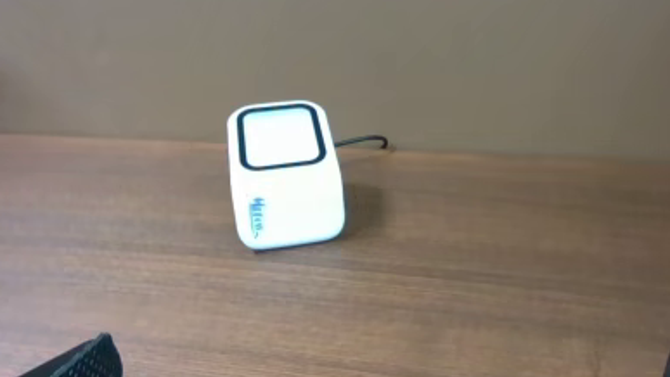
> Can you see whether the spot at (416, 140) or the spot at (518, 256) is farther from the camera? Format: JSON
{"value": "spot at (416, 140)"}
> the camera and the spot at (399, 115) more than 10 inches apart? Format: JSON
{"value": true}
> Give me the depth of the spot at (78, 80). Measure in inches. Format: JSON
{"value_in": 28.1}
